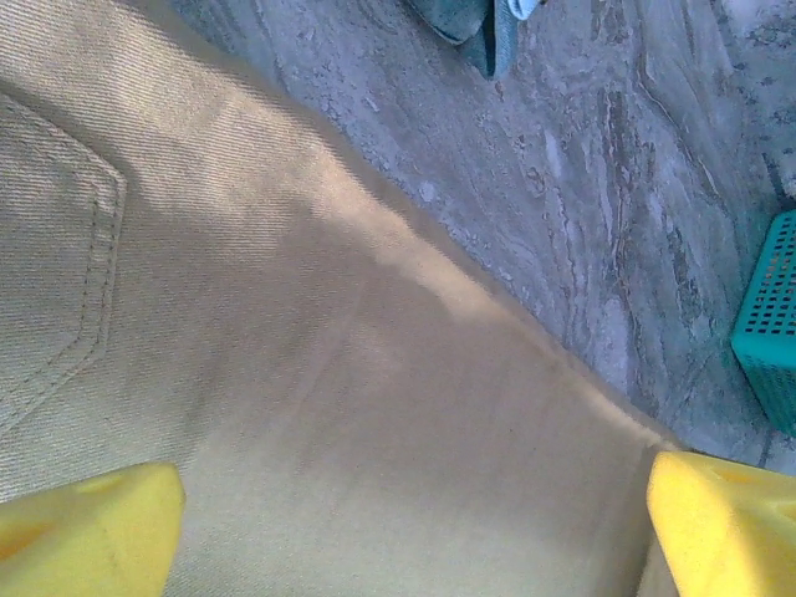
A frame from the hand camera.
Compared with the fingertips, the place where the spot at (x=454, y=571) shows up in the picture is lower.
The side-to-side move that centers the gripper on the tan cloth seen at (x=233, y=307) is 2.8 in left.
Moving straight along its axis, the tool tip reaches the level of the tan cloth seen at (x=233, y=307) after 4.3 in.
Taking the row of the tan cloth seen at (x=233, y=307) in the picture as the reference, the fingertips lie below it.
